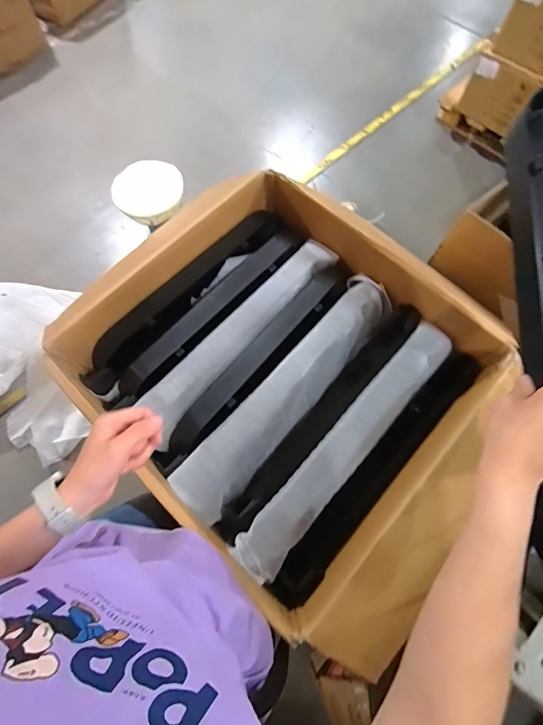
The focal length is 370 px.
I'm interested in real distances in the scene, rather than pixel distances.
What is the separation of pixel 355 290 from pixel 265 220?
240 millimetres

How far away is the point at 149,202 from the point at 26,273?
0.835 metres

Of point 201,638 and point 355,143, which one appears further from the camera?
point 355,143

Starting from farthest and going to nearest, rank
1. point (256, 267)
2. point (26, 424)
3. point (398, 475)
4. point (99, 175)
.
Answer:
point (99, 175)
point (26, 424)
point (256, 267)
point (398, 475)

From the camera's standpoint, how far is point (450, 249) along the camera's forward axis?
0.798m

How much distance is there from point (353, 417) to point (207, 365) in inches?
10.44

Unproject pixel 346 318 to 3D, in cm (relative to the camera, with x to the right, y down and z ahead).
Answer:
(13.8, -8.2, 68.8)

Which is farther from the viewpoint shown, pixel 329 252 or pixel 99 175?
pixel 99 175

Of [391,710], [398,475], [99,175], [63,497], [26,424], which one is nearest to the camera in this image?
[391,710]

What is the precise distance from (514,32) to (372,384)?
169.5 cm

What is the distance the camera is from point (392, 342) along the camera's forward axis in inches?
27.47

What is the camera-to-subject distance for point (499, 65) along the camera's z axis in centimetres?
150.2

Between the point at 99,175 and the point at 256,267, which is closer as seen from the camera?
the point at 256,267

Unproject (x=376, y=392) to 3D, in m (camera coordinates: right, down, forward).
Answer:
(0.178, 0.051, 0.633)

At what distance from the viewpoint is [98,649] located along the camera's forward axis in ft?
0.765

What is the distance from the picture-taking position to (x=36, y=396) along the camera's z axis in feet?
4.520

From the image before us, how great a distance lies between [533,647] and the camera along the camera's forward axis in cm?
51.7

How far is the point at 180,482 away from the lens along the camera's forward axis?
0.586 metres

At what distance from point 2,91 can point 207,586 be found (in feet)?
9.147

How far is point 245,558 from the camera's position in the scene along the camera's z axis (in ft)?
1.767

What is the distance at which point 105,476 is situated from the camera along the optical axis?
0.375 m

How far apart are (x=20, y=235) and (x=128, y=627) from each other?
1.985 meters

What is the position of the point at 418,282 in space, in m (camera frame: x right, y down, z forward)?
(0.256, -0.139, 0.651)
